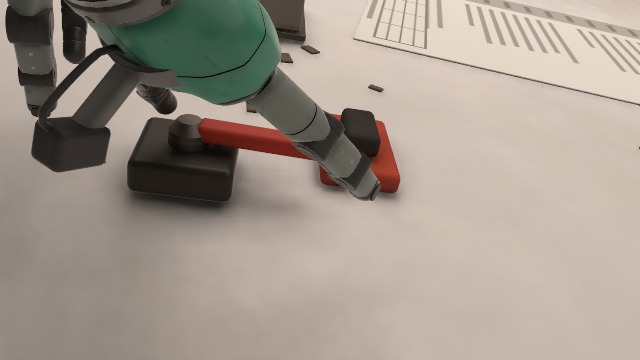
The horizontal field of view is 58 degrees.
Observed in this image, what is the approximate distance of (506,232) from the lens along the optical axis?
430 millimetres

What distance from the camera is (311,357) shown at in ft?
0.974

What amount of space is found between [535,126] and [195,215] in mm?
402

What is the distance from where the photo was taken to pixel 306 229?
15.31 inches

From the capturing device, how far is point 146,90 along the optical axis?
1.089ft

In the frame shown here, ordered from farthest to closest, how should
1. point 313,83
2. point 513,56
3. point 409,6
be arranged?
point 409,6, point 513,56, point 313,83

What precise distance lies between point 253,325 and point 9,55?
0.391 metres

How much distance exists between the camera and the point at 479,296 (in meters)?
0.362

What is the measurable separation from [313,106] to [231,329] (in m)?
0.126

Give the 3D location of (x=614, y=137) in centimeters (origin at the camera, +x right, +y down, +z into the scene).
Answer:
(32.5, -4.7, 63.1)

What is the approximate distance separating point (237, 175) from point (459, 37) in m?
0.538

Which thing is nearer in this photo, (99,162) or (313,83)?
(99,162)

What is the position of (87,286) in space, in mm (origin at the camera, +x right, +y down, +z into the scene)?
(-126, 58, 311)

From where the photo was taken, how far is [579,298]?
0.378 metres

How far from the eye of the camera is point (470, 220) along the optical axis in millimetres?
435

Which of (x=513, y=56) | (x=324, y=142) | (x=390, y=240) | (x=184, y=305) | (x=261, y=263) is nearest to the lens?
(x=324, y=142)

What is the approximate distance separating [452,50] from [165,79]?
617mm

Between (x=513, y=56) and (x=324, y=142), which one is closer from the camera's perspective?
(x=324, y=142)

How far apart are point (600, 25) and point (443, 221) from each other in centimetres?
86.6

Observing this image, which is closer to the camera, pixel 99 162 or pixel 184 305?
pixel 99 162

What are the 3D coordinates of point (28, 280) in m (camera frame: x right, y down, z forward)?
(-0.156, 0.054, 0.307)

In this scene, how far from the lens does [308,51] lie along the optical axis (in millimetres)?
683

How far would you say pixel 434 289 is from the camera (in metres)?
0.360
